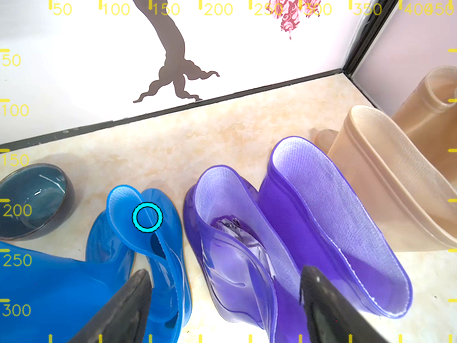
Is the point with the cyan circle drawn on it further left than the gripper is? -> yes
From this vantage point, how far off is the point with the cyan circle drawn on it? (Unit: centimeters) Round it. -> 18cm
